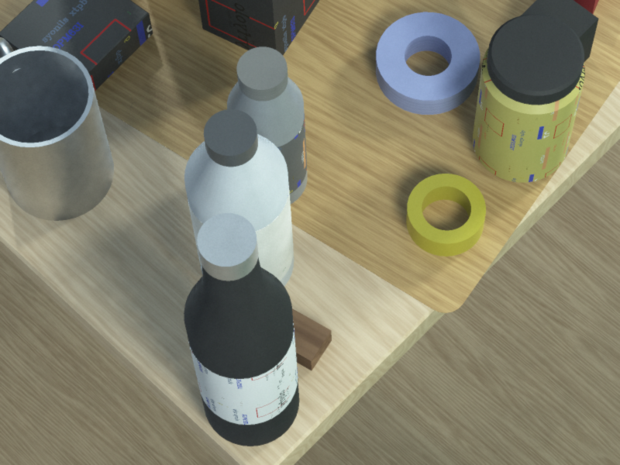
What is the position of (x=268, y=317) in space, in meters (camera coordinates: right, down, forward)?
(-0.022, 0.045, 0.899)

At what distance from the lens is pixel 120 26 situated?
1.14 metres

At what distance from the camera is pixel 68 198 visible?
1.08 meters

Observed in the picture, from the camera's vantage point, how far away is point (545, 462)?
1.99 m

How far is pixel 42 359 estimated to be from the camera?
2.06 meters

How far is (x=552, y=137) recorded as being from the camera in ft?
3.47

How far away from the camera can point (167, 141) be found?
113.2 cm

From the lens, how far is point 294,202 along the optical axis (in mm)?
1109

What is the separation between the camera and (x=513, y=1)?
3.855 ft

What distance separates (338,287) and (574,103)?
191 mm

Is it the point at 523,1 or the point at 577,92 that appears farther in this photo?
the point at 523,1

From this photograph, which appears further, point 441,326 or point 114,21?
point 441,326

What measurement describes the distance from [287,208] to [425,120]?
17.1 cm

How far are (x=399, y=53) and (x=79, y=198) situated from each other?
23.7 centimetres

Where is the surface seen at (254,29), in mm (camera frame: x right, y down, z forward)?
(-37, -137, 1132)

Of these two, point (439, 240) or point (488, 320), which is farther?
point (488, 320)

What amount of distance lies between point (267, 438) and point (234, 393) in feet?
0.28
